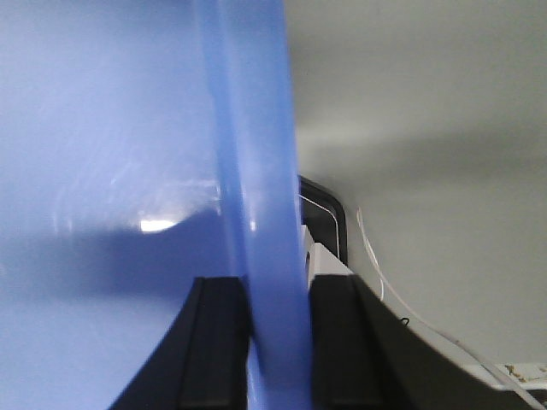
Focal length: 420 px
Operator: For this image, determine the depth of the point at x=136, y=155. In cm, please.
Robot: I'd estimate 13.3 centimeters.
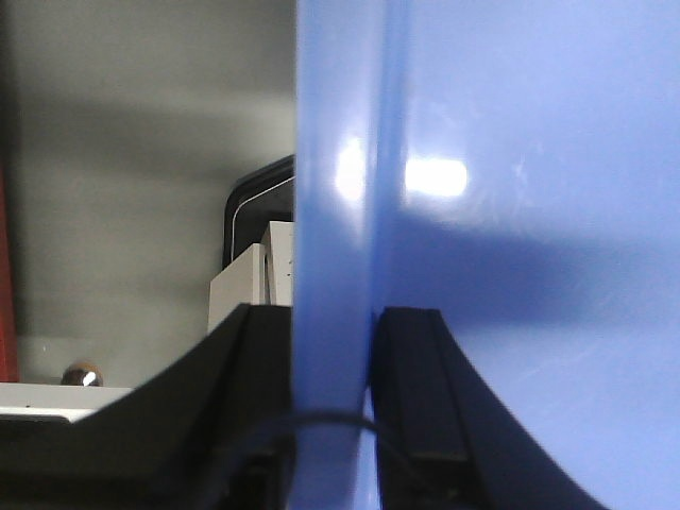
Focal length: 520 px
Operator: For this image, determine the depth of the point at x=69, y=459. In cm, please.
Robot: I'd estimate 5.9 centimeters.
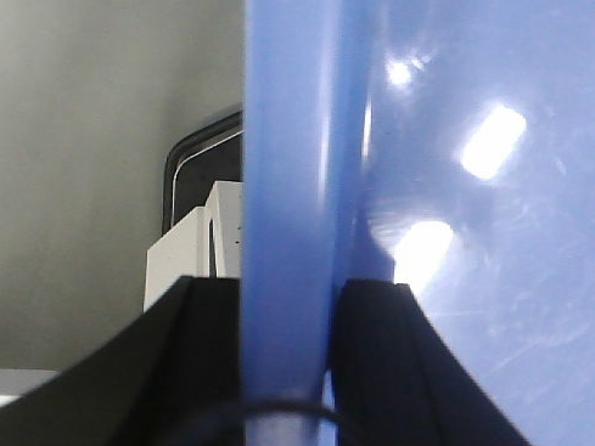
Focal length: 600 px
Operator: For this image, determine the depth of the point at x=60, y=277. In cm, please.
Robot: I'd estimate 102.9 centimeters.
